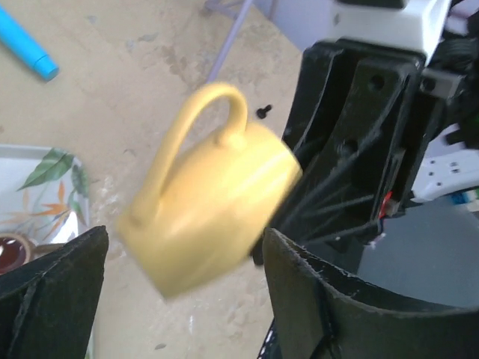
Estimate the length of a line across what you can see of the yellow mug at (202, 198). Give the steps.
True size ≈ 11.0 cm
Edge pixels: (149, 279), (255, 121)
Size in pixels = √((255 - 149)² + (279 - 121)²) = 190 px
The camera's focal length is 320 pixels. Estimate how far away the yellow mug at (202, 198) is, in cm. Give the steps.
Distance from the camera = focal length · true size / size in pixels = 320 · 11.0 / 190 = 18.5 cm
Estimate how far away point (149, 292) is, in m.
0.432
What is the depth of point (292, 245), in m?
0.117
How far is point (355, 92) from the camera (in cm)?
16.0
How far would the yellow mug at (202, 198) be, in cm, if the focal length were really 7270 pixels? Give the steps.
Distance from the camera = focal length · true size / size in pixels = 7270 · 11.0 / 190 = 420.9 cm
